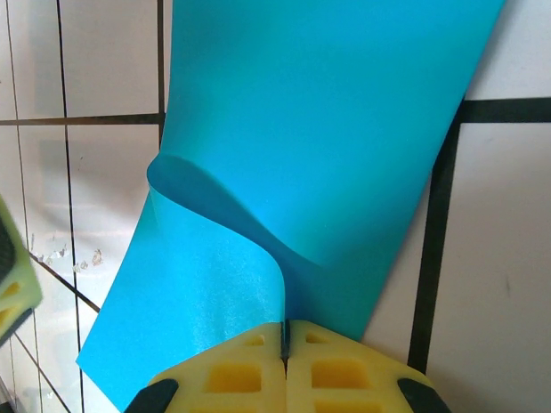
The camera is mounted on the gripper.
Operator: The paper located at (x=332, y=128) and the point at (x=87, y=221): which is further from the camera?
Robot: the point at (x=87, y=221)
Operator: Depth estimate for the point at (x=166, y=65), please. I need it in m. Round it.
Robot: about 0.12 metres
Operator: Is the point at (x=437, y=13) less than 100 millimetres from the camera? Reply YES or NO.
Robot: YES
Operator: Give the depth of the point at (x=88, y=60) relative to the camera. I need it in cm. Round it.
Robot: about 17 centimetres
